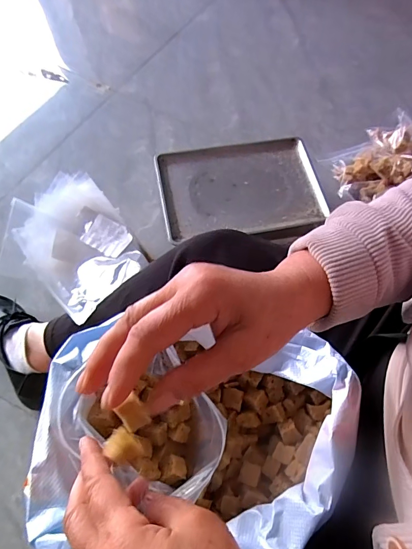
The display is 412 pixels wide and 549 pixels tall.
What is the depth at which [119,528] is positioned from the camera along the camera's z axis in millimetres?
177

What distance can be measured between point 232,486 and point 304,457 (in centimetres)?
7.8

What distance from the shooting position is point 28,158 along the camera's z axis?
1001mm

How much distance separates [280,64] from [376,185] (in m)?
0.567

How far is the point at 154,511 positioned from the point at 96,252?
0.507 m

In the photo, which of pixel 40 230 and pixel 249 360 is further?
pixel 40 230

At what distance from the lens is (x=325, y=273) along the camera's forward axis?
0.240 metres

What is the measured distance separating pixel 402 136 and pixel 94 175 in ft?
2.537

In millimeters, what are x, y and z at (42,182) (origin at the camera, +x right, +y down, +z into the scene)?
(-388, -216, 959)

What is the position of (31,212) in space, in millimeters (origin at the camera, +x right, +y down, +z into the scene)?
(-297, -102, 682)

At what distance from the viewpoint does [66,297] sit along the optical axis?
600 mm

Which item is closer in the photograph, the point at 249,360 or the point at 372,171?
the point at 249,360

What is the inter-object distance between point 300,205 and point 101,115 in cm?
62.1

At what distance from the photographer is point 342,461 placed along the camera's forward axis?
11.11 inches

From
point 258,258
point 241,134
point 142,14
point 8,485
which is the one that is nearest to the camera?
point 258,258

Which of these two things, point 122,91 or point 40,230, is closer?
point 40,230

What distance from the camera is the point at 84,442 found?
0.779 feet

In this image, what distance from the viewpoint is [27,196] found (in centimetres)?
93.3

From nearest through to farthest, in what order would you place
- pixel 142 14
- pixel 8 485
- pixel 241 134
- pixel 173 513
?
pixel 173 513, pixel 8 485, pixel 241 134, pixel 142 14

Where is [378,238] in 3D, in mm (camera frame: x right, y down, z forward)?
(125, -25, 249)

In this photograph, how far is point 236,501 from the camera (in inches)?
12.77

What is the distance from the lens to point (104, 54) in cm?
130.9

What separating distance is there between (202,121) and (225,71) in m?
0.244
